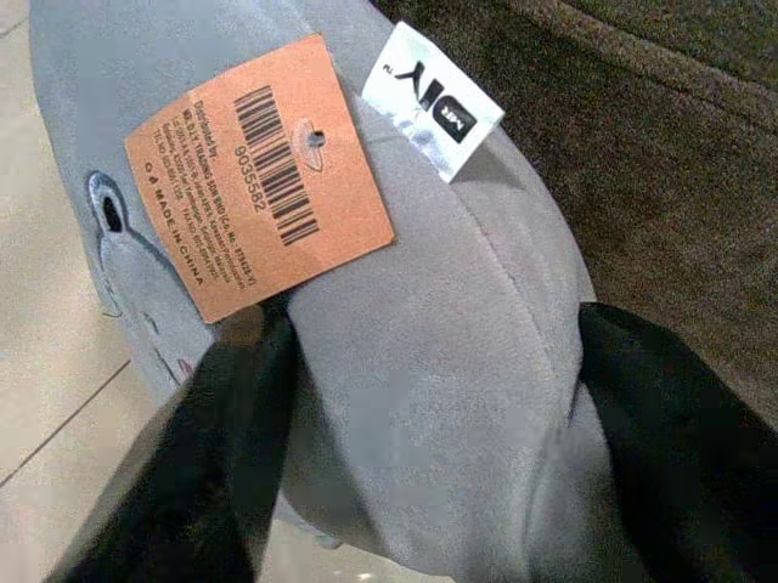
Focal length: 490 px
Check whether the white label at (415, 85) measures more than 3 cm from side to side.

No.

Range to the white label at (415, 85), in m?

Roughly 0.078 m.

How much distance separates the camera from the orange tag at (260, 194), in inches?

Roughly 3.3 in.

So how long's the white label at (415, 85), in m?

Roughly 0.022 m.

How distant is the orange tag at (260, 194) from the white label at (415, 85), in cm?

Roughly 3.1 cm.

